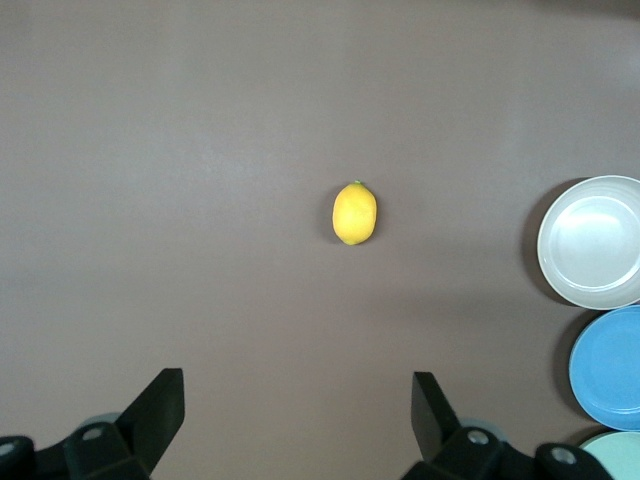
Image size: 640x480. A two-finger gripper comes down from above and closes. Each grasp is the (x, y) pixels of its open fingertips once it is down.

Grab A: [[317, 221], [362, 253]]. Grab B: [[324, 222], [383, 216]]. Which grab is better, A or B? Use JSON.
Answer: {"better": "B", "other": "slips"}

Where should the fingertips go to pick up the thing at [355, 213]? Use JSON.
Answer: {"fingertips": [[326, 209], [381, 213]]}

